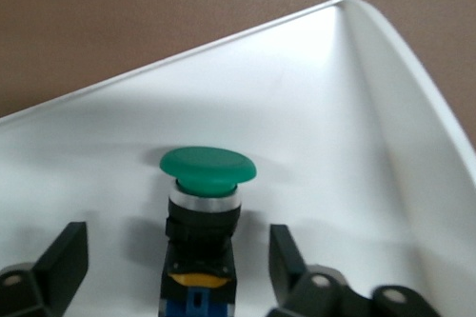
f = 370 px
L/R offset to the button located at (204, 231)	Right 1.0 cm
